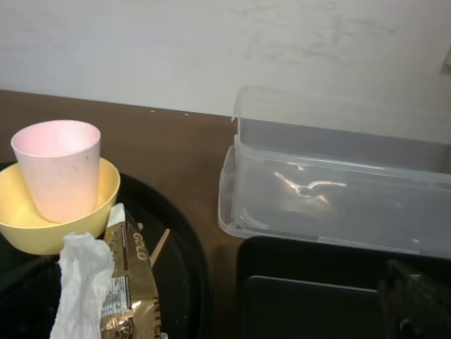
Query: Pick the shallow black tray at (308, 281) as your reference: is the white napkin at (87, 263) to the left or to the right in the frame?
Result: left
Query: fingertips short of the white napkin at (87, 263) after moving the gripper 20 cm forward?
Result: Nope.
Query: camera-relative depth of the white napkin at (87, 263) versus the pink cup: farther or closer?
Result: closer
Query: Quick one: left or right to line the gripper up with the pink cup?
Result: left
